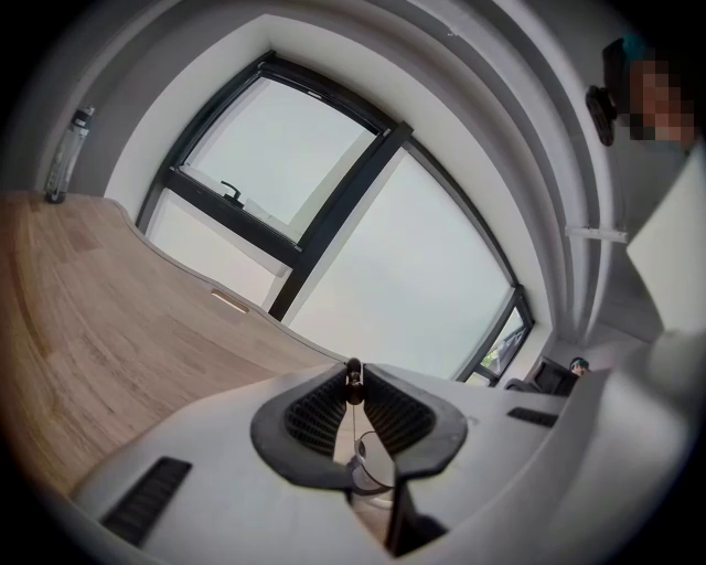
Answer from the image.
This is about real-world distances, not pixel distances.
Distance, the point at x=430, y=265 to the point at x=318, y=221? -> 28.5in
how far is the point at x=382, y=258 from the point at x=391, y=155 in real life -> 21.3in
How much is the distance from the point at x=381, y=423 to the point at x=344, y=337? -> 36.7in
